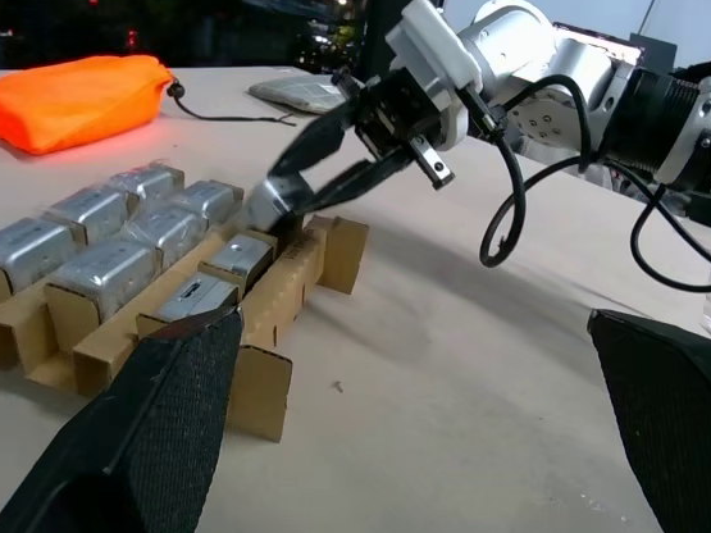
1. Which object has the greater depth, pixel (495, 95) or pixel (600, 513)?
Pixel (495, 95)
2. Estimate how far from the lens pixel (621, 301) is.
40.9 cm
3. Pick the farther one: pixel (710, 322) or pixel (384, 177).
Pixel (710, 322)
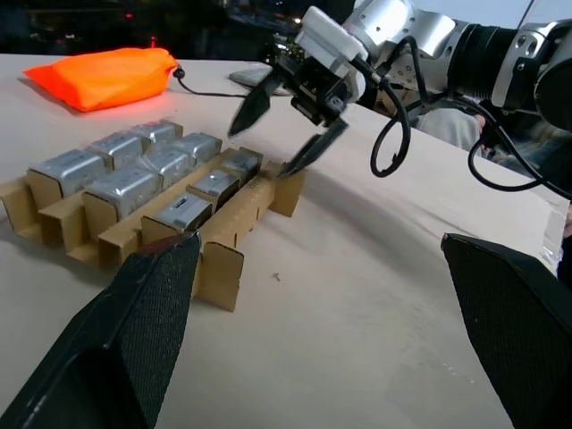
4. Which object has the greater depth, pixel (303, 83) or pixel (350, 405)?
Pixel (303, 83)
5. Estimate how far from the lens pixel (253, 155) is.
32.3 cm
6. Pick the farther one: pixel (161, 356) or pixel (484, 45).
Pixel (484, 45)
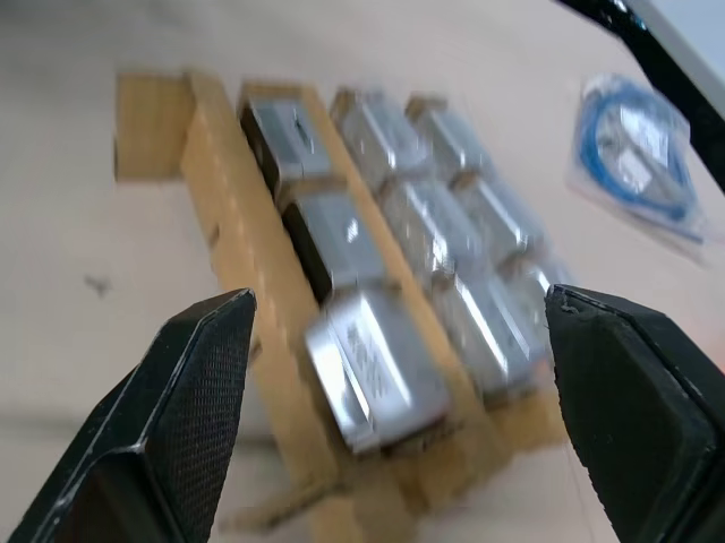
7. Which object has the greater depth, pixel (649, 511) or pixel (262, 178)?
Pixel (262, 178)
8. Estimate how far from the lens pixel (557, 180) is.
34.7 cm
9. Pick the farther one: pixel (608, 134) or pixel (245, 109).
Pixel (608, 134)
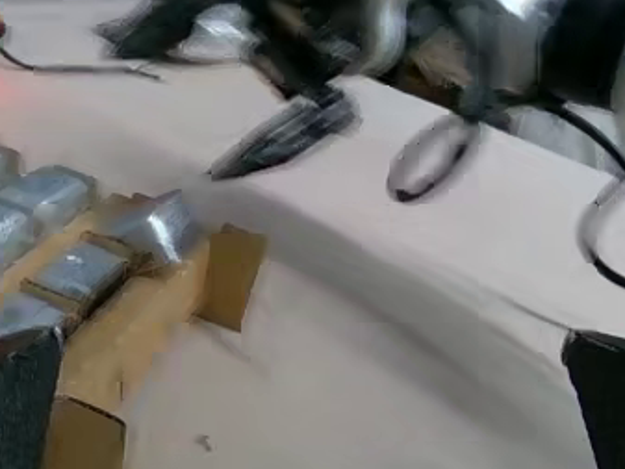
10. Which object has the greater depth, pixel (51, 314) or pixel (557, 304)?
Pixel (557, 304)
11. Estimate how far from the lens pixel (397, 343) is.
37.4 cm
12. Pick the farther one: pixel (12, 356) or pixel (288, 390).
Pixel (288, 390)
